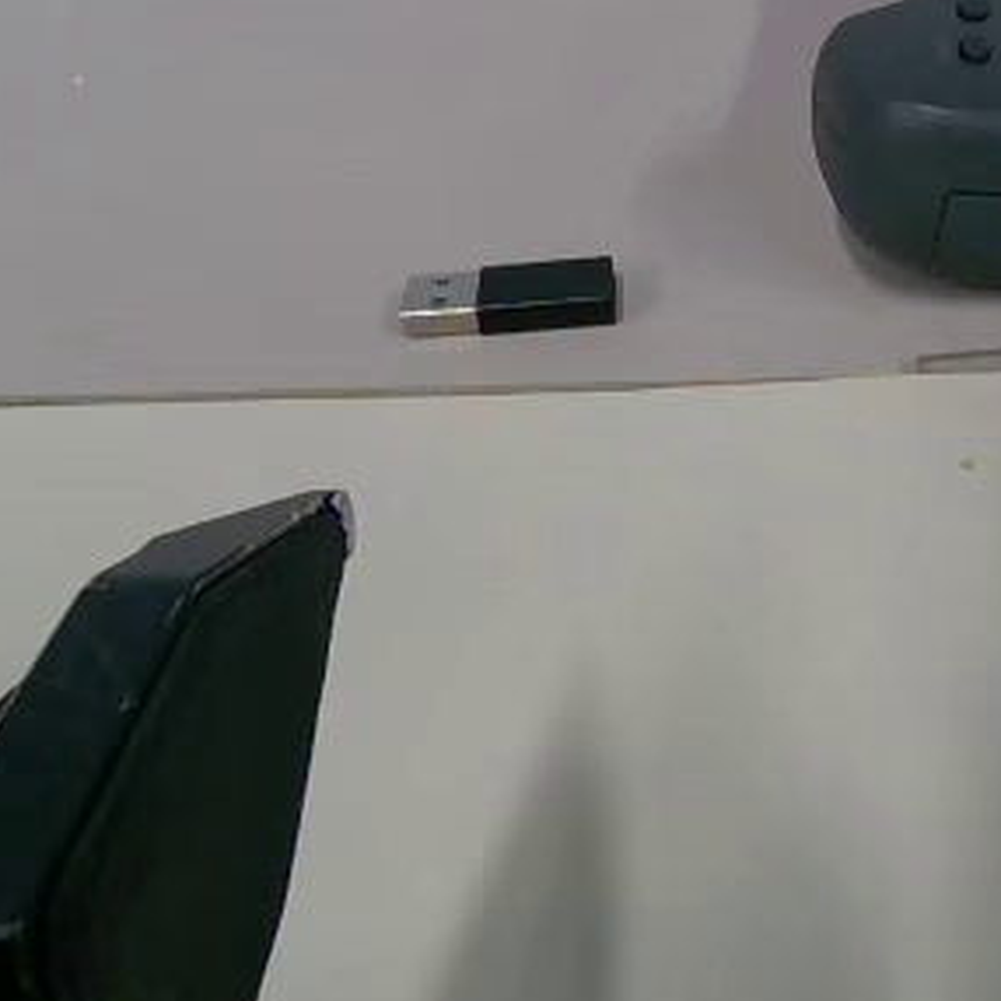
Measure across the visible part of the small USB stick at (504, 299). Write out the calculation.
Physical size ≈ 3.5 cm
Opposite edges: (396, 308), (619, 290)
Size in pixels = √((619 - 396)² + (308 - 290)²) = 224 px
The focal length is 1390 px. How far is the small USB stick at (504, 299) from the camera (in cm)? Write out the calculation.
Distance from the camera = focal length × physical size / size in pixels = 1390 × 3.5 / 224 = 21.7 cm
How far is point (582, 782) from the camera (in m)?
0.145
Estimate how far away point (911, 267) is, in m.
0.223
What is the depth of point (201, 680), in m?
0.072
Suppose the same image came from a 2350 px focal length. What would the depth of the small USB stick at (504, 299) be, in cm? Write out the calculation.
Distance from the camera = focal length × physical size / size in pixels = 2350 × 3.5 / 224 = 36.7 cm
